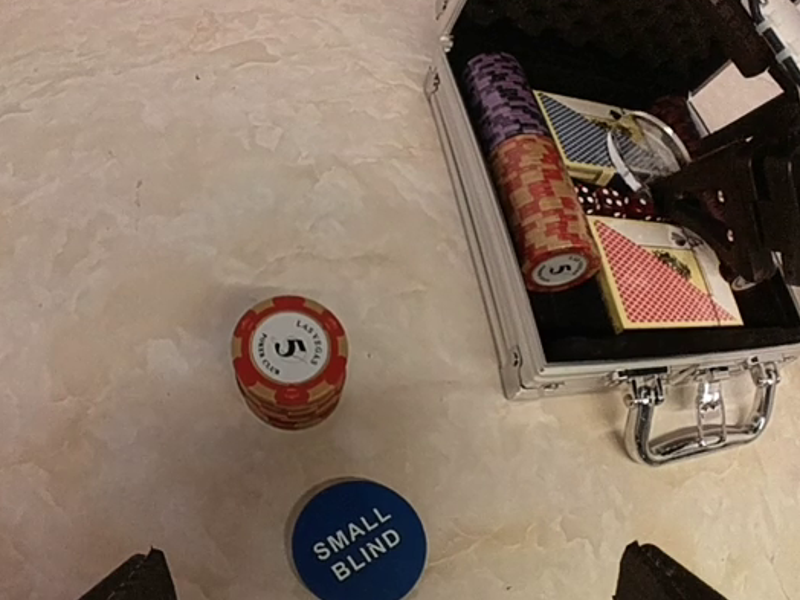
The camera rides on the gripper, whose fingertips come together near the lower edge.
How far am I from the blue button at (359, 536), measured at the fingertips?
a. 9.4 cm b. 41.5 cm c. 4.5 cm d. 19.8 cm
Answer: a. 9.4 cm
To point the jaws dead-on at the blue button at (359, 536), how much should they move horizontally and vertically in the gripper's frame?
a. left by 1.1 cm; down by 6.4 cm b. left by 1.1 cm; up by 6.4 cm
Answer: a. left by 1.1 cm; down by 6.4 cm
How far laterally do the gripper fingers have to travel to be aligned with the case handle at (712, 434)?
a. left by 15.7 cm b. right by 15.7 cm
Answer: b. right by 15.7 cm
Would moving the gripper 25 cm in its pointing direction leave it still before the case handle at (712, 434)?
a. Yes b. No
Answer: b. No
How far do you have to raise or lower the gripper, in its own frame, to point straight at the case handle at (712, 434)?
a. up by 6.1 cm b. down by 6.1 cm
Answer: b. down by 6.1 cm
